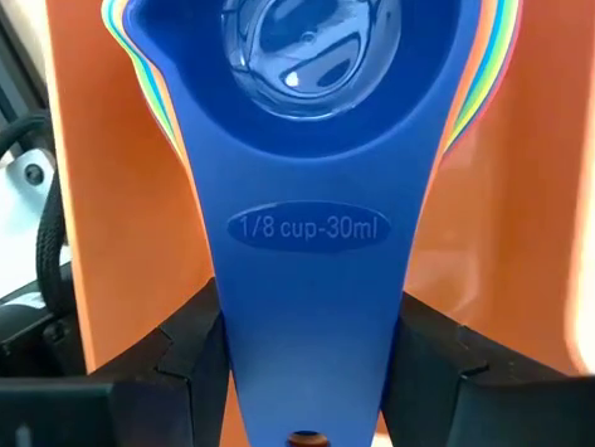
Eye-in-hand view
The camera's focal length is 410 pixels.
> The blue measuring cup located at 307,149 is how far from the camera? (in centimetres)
~6.3 cm
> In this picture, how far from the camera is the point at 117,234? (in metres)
~0.128 m
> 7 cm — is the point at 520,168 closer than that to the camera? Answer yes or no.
no
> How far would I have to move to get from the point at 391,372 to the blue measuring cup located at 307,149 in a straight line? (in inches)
~2.0 in
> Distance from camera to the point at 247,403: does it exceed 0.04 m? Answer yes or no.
yes
